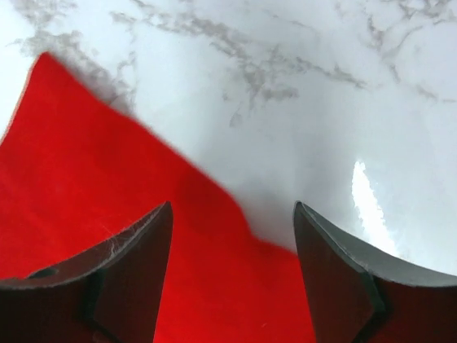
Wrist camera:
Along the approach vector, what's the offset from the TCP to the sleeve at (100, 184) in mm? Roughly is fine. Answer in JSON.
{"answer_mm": 19}

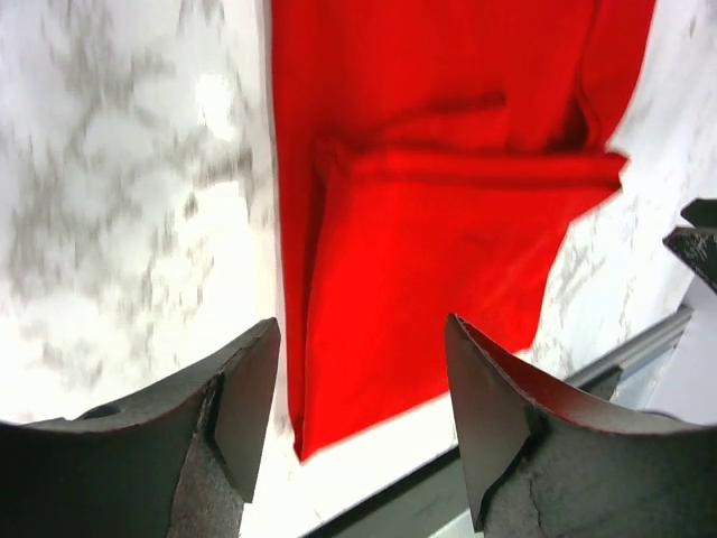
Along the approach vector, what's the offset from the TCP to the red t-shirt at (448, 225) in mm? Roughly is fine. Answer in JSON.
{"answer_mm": 87}

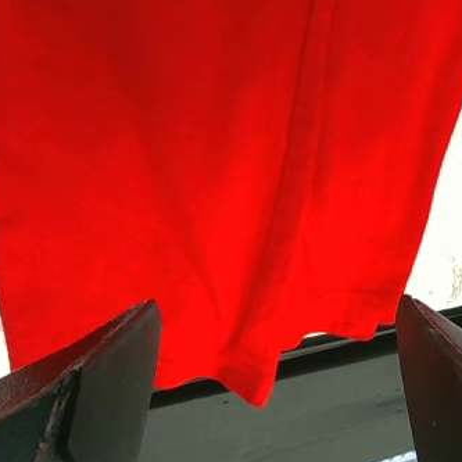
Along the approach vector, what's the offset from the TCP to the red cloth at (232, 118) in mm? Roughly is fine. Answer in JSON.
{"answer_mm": 100}

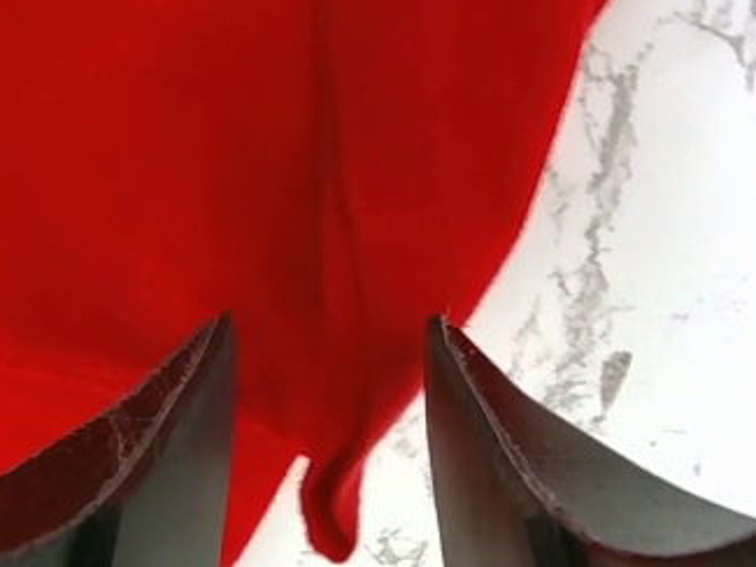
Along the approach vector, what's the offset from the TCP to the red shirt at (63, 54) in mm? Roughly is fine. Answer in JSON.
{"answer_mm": 36}

